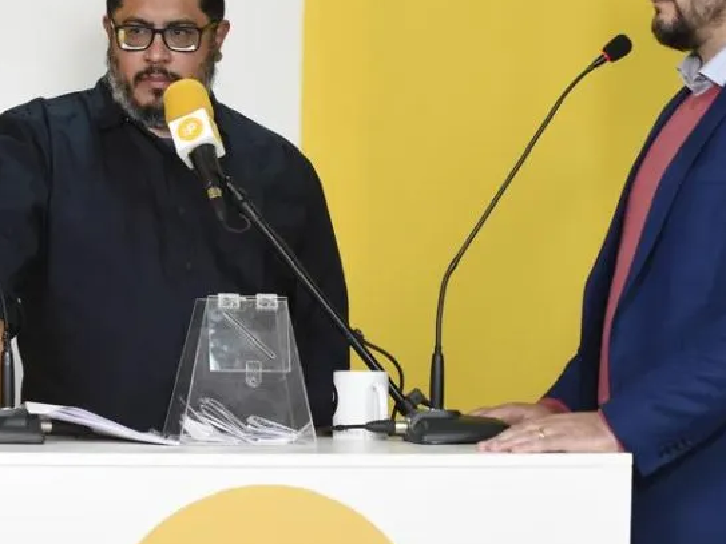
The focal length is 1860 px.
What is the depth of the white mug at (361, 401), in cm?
267.6
